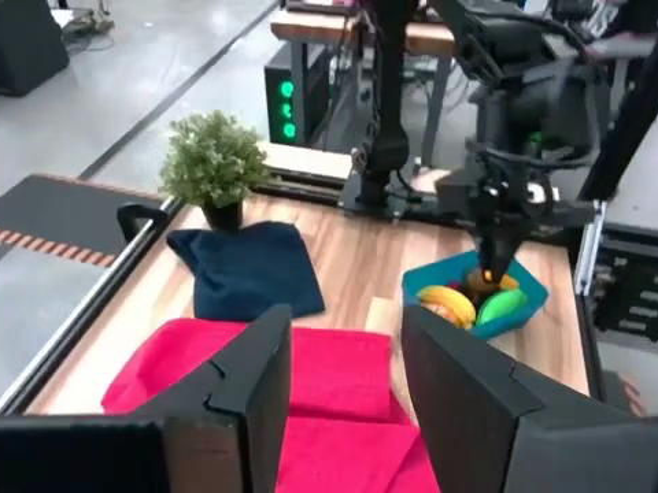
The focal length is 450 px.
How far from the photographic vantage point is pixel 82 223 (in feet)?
6.854

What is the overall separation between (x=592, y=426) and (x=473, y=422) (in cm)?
2.6

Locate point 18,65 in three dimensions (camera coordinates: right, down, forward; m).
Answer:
(-2.111, -1.235, 2.929)

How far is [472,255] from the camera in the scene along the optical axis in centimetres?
71.4

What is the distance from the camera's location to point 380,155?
0.783m

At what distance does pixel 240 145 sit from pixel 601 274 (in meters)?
0.686

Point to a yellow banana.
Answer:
[447, 304]

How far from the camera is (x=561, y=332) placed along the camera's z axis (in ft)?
2.238

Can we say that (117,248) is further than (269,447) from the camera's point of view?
Yes

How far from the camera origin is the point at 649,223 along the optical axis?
2215mm

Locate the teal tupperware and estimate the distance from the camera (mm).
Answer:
(533, 291), 666 mm

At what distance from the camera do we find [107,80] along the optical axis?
326.1 cm

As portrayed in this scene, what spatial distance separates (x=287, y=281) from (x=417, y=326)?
0.653m

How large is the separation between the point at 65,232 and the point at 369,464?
6.634 ft

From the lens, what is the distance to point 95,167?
2444 millimetres

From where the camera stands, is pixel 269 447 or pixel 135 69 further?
pixel 135 69

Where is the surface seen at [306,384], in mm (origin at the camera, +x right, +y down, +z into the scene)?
(-31, 187, 600)

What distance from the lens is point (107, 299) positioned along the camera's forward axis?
70.9 cm
